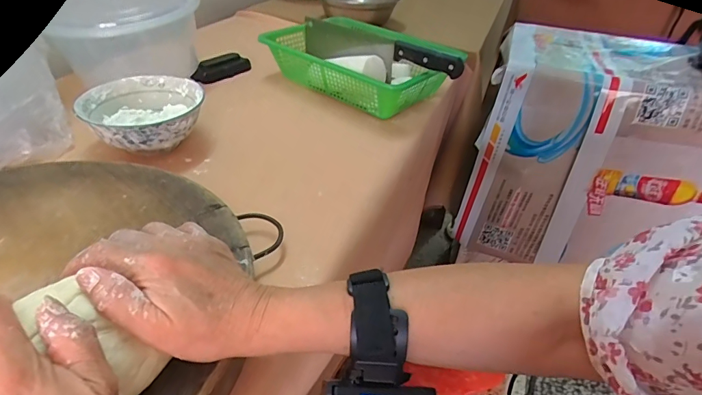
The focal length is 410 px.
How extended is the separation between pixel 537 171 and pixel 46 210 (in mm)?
817

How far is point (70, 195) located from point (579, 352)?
445 millimetres

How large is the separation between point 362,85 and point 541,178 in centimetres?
45.9

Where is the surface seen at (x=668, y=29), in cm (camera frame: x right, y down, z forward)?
(154.7, -81.9, 202.0)

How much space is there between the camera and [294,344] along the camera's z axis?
0.259 meters

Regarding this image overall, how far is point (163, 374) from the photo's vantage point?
26.5 centimetres

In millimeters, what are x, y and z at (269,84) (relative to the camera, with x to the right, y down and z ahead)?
(-146, -203, 741)

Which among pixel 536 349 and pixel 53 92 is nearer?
pixel 536 349

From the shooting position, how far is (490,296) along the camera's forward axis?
25.7 centimetres

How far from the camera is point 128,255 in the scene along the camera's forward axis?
0.826 ft

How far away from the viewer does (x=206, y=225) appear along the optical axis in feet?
1.248

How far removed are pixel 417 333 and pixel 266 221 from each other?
21.9 cm

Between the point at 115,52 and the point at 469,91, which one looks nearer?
the point at 115,52

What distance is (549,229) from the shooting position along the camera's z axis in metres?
0.910

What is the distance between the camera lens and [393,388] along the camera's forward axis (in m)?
0.270

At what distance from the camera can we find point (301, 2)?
104.4cm

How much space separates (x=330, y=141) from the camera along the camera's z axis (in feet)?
1.965

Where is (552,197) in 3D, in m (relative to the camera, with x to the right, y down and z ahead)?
(0.425, -0.001, 0.873)

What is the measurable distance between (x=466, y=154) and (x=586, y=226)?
0.289 m

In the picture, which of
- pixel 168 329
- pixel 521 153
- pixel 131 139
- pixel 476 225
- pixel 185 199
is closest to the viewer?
pixel 168 329

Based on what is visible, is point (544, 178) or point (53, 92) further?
point (544, 178)

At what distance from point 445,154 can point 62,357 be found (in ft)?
2.819

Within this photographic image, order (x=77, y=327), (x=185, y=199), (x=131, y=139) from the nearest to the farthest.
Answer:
(x=77, y=327)
(x=185, y=199)
(x=131, y=139)
